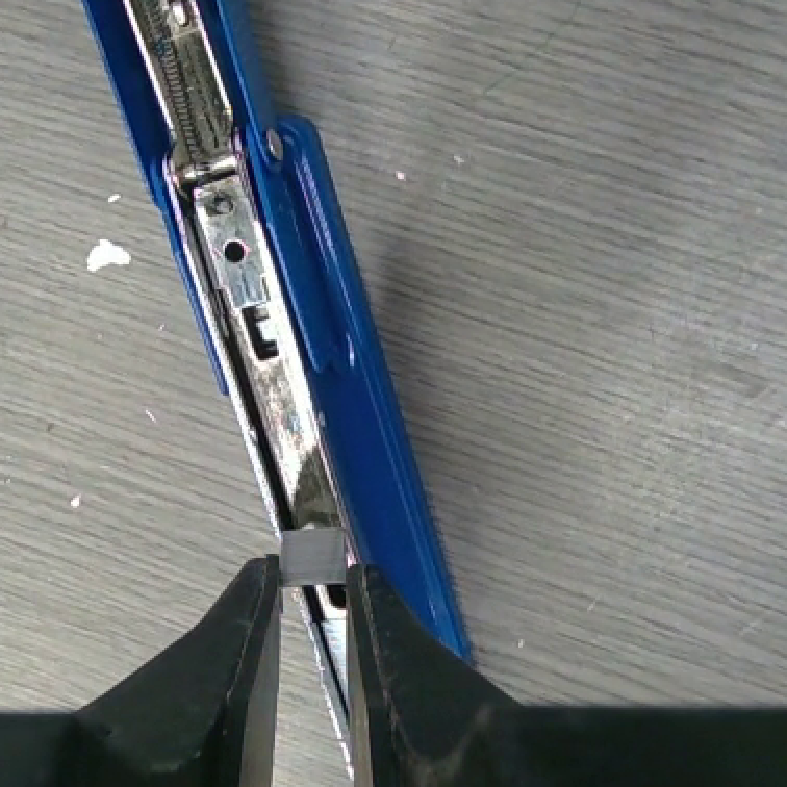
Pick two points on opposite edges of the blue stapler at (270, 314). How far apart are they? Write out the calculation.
Actual size ≈ 3.3 cm
Endpoints: (204, 339), (361, 282)
Size in the image = √((361 − 204)² + (339 − 282)²) = 167 px
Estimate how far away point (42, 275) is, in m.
0.188
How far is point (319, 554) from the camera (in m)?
0.149
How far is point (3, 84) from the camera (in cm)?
17.4
